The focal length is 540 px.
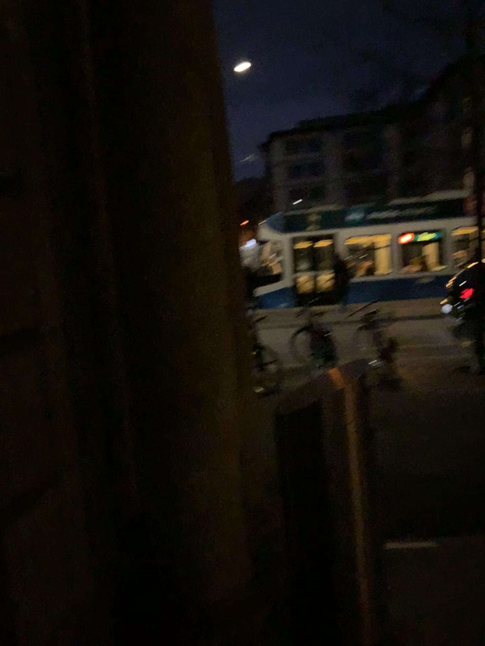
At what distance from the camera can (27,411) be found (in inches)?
70.8

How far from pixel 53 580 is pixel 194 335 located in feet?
3.23

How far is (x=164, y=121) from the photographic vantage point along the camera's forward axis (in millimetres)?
1807

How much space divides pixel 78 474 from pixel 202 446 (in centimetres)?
55

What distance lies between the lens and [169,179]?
1.82m

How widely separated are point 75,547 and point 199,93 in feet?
5.68

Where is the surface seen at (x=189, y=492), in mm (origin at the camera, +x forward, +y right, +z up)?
(1922, -185, -628)

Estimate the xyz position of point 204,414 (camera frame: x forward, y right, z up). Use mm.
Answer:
(1910, -130, -347)

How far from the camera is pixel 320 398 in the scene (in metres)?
1.92

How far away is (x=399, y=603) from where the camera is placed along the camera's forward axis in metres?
2.21

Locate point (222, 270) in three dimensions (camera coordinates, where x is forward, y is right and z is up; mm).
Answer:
(2000, -71, 170)

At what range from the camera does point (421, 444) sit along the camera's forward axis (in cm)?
461

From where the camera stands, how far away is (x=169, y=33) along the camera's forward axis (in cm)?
183

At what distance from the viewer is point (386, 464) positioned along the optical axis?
4.15 metres

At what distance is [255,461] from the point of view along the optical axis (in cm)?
267
